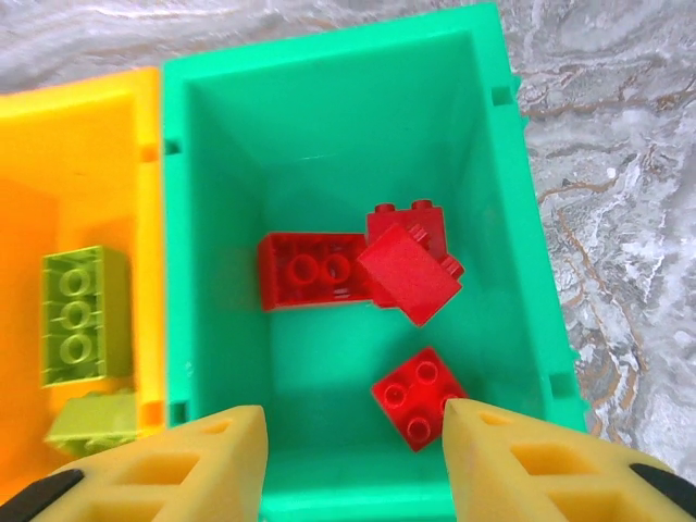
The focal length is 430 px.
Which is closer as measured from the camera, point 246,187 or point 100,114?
point 100,114

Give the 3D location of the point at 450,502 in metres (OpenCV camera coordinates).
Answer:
(0.035, 0.085, 0.148)

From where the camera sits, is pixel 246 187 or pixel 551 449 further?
pixel 246 187

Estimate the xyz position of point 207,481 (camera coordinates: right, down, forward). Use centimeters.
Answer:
(-2.1, 3.2, 6.1)

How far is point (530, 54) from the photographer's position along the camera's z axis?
216 mm

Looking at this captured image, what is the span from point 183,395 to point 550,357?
109mm

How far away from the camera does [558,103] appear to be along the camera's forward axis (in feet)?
0.688

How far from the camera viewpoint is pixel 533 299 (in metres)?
0.122

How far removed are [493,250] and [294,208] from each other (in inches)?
4.11

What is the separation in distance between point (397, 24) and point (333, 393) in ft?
0.507

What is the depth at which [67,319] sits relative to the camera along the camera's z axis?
7.89 inches

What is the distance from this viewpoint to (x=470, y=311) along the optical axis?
194 mm

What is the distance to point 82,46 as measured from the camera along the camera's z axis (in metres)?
0.260

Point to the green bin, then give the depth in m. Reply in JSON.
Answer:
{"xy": [326, 131], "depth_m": 0.185}

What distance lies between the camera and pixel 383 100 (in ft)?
0.543

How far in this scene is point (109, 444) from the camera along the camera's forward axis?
17.7cm

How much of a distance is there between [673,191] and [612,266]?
1.80 inches

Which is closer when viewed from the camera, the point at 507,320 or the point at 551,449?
the point at 551,449
